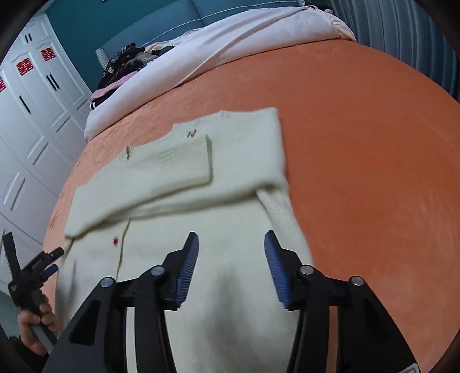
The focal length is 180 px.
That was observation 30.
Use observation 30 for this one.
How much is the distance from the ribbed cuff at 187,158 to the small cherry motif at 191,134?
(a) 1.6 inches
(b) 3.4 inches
(b) 3.4 inches
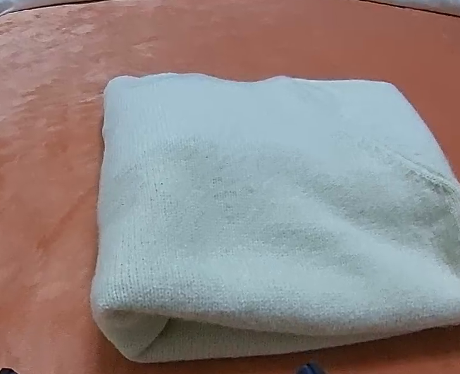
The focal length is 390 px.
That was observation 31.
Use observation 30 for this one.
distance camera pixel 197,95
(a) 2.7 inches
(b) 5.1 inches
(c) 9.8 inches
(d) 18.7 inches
(d) 18.7 inches
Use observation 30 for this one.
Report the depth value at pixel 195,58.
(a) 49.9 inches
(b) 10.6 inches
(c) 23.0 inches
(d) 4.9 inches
(c) 23.0 inches
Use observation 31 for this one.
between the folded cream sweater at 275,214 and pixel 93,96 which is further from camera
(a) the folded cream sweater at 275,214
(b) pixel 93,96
(b) pixel 93,96
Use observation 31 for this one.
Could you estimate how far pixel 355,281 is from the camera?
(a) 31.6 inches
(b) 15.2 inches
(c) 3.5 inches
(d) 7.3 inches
(d) 7.3 inches
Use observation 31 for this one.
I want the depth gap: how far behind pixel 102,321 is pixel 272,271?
1.0 inches.
